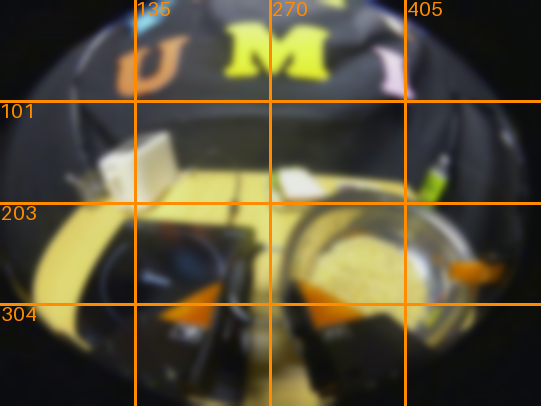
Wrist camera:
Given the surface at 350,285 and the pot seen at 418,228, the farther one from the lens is the pot seen at 418,228.
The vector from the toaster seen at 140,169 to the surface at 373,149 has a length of 0.731 metres.
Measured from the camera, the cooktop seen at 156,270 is 0.189 metres away.
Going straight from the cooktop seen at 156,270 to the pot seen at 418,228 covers 0.369 metres.
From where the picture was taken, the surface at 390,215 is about 0.207 metres away.
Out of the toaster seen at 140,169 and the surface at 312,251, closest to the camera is the surface at 312,251.
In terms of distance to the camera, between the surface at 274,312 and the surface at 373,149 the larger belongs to the surface at 373,149.
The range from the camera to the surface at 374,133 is 0.534 metres.
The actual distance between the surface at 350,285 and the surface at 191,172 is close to 0.520 metres.
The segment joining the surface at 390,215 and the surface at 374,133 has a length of 0.496 metres.
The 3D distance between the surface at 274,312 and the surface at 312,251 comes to 0.105 metres.
